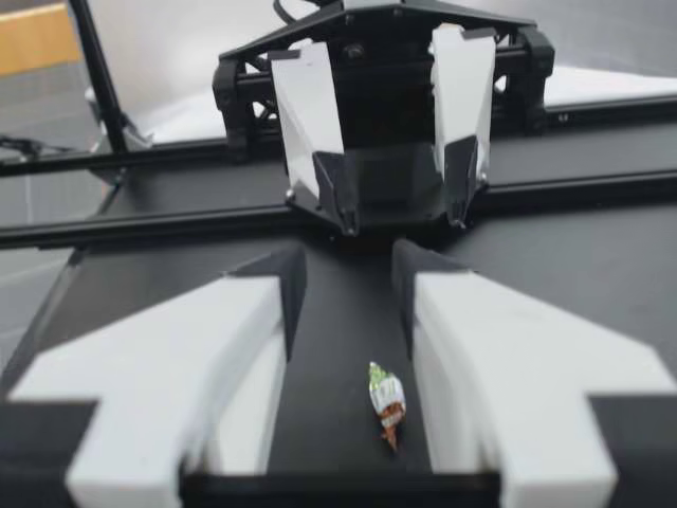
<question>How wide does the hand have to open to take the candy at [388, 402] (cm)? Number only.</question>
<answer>2.2</answer>
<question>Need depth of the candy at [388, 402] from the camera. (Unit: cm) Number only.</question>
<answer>44.7</answer>
